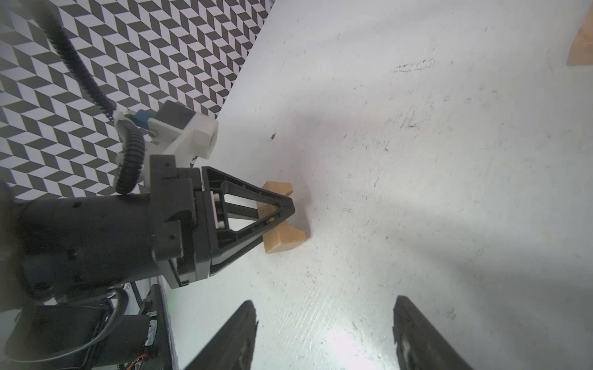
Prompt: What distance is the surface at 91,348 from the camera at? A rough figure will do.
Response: About 28 cm.

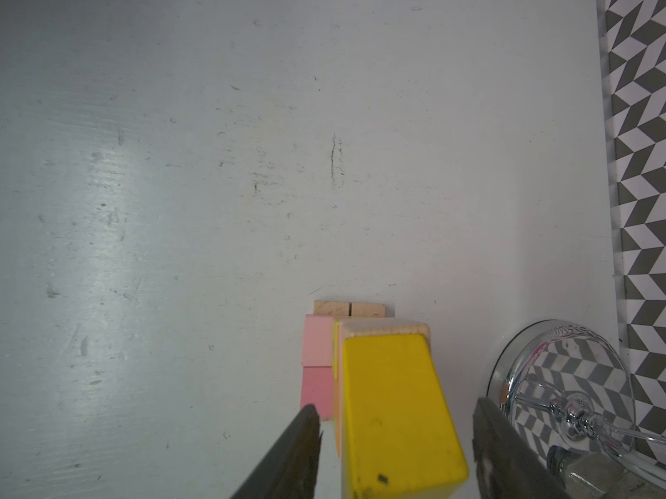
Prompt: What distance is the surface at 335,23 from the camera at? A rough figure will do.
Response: About 25 cm.

